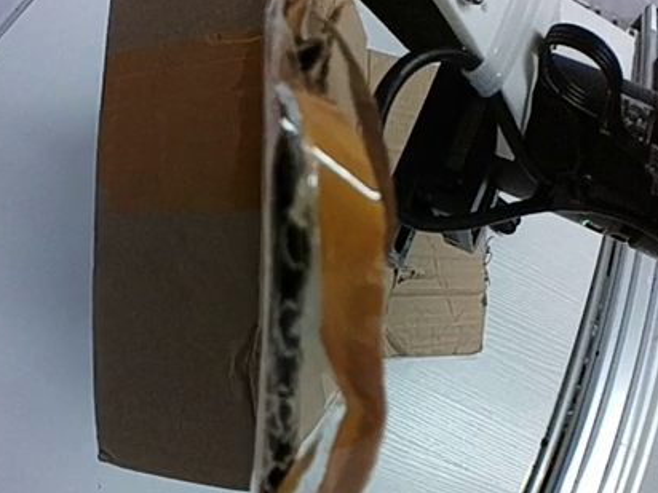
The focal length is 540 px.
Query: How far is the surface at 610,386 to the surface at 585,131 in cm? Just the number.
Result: 39.3
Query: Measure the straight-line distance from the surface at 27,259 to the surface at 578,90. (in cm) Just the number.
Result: 45.8
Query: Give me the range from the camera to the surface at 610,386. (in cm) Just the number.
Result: 46.9
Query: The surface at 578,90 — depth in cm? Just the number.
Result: 17.1
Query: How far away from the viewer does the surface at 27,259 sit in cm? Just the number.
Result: 44.5
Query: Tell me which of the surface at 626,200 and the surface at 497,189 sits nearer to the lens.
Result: surface at 626,200
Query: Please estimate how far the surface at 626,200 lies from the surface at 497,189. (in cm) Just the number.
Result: 4.8
